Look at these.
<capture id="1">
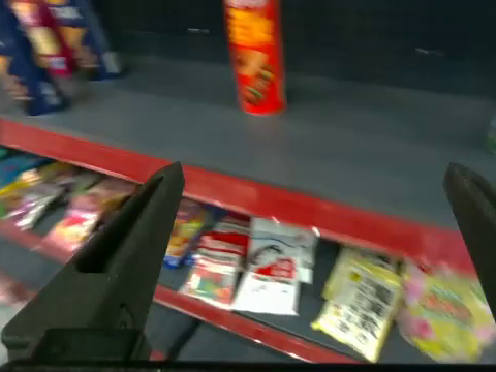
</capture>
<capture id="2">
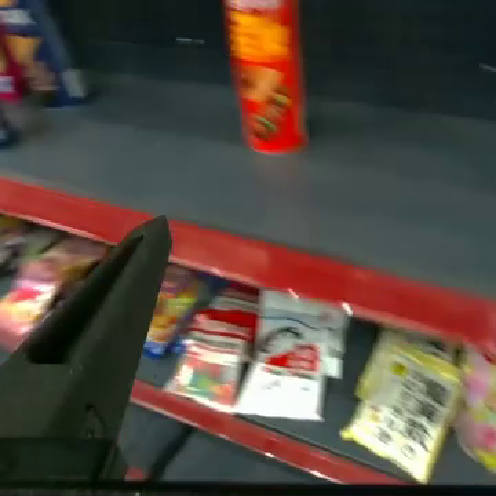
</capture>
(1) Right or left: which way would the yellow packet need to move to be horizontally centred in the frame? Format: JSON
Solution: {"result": "left"}
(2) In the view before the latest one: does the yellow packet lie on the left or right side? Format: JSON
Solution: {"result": "right"}
